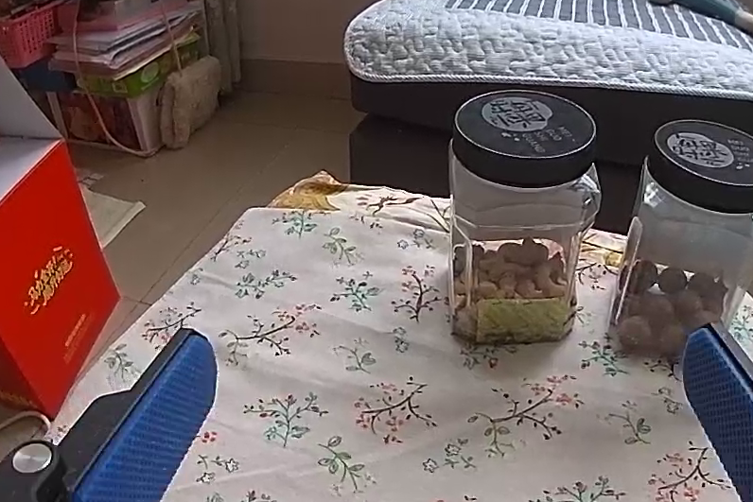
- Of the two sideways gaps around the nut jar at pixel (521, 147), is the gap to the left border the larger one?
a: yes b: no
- a
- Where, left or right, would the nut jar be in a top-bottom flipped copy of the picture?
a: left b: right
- b
